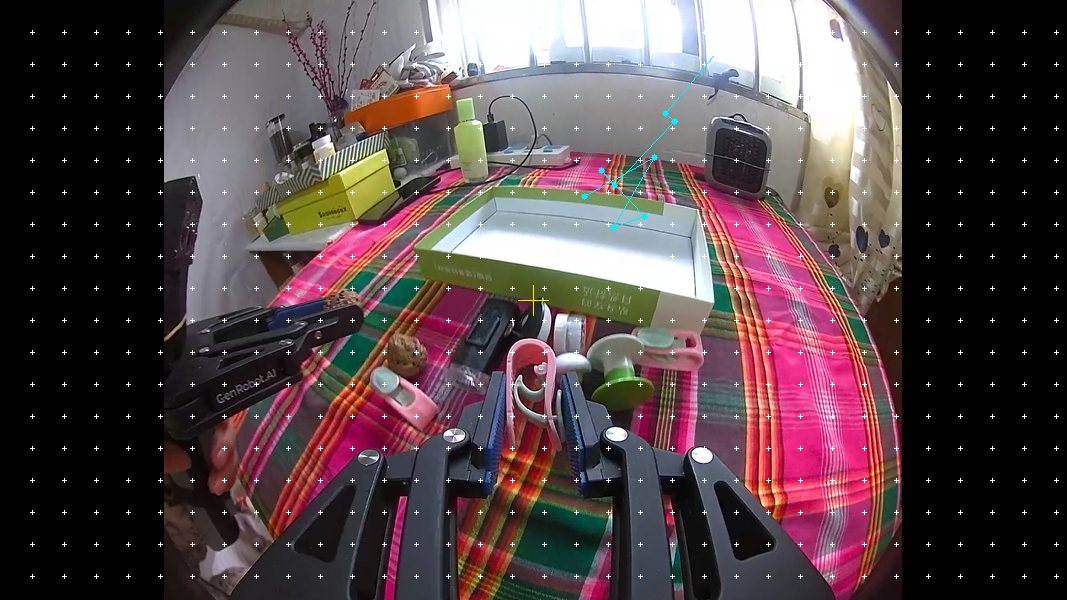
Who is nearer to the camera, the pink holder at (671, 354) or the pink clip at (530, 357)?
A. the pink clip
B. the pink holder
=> A
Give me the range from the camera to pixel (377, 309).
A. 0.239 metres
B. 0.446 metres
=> A
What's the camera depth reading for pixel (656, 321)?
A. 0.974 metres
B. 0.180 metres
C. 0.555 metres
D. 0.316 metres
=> B
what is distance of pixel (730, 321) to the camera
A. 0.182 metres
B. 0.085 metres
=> A
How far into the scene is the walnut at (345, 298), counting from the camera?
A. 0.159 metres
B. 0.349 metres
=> A
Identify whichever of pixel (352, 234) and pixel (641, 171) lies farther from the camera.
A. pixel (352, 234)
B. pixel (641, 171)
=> B
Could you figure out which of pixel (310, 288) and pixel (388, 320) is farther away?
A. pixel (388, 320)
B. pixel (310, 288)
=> B
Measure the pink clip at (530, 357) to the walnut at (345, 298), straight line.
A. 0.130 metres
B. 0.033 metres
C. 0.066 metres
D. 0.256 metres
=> A
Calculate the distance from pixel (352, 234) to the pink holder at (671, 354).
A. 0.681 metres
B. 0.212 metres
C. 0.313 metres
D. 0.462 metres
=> D
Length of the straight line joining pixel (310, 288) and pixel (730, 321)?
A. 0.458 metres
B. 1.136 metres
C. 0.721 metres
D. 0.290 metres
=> A
